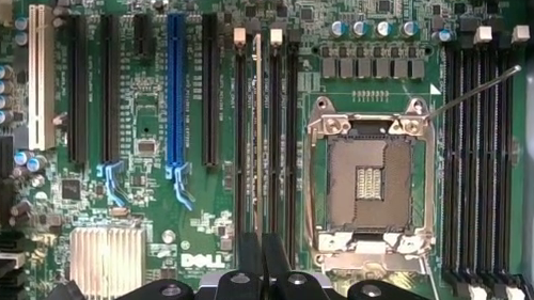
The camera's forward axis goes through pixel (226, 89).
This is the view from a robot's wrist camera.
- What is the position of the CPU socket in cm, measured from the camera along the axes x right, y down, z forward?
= (8.8, 5.8, 25.2)
